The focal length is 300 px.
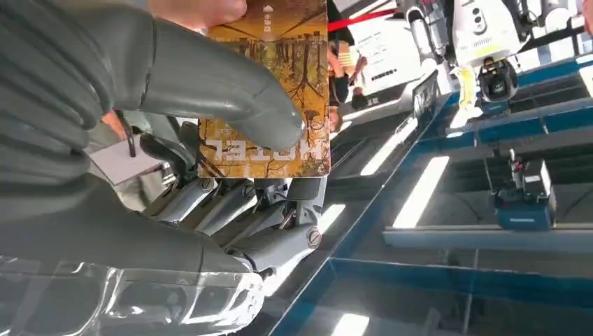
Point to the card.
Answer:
(305,78)

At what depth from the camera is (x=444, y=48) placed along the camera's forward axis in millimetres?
1785

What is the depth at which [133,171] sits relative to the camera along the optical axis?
4.799ft

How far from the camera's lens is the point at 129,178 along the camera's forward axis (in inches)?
56.98

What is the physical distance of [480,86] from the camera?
1.834 metres
